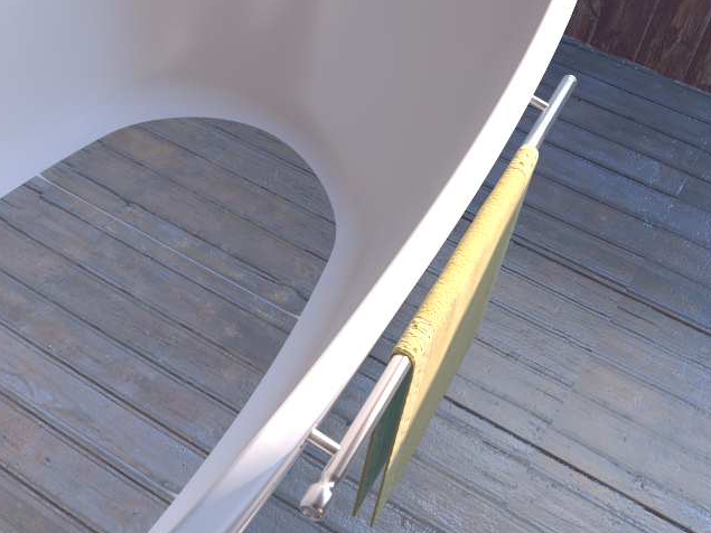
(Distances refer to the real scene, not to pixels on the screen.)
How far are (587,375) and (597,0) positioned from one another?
3.21ft

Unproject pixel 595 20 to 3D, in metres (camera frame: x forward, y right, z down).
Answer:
(2.31, 0.54, -0.56)

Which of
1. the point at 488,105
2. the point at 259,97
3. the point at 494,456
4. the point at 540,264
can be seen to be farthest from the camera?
the point at 259,97

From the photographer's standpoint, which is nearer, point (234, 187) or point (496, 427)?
point (496, 427)

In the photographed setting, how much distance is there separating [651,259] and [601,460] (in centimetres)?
47

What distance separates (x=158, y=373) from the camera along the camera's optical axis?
160 cm

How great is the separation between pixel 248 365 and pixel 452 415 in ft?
1.12

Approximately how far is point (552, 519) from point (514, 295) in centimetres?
43

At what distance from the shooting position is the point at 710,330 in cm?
181

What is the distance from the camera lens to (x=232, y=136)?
6.56ft

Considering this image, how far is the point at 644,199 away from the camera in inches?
79.3

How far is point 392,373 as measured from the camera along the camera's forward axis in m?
0.97

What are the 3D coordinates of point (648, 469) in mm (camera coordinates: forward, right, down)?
(1599, 456, 317)

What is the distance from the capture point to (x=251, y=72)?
2045 mm

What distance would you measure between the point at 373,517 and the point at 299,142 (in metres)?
0.96

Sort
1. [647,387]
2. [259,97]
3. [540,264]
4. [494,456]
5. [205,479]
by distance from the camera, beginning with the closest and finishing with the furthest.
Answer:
[205,479], [494,456], [647,387], [540,264], [259,97]

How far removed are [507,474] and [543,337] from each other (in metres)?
0.29

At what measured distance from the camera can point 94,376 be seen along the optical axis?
1581 mm

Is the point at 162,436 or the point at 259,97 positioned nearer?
the point at 162,436

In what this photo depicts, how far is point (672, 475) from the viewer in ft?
5.25

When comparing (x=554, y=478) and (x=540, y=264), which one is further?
(x=540, y=264)

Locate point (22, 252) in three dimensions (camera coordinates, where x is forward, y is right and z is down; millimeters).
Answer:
(1732, -593, -25)

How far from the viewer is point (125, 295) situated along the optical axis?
1697mm
